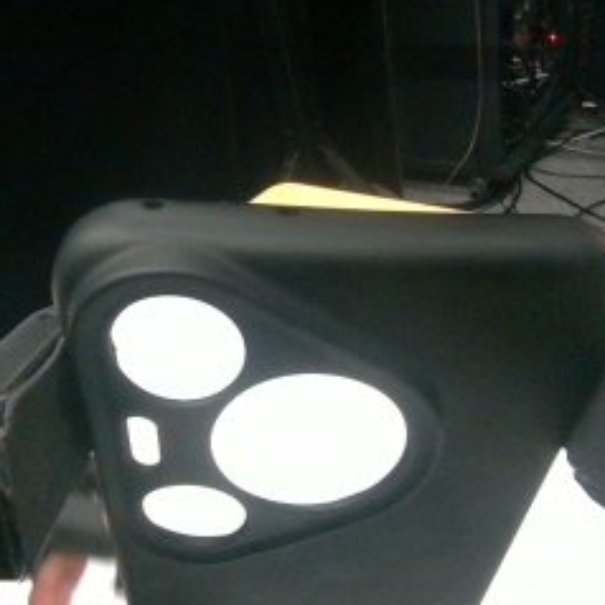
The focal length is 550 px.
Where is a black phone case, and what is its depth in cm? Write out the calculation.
Position in the image: (339, 415)
Endpoints: (85, 402), (583, 402)
Size in pixels = 583 - 85 = 498 px
Real size ≈ 7.3 cm
Distance = focal length × real size / size in pixels = 550 × 7.3 / 498 = 8.1 cm
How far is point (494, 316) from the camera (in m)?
0.073
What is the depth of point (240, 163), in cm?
157.8
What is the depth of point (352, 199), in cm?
62.8
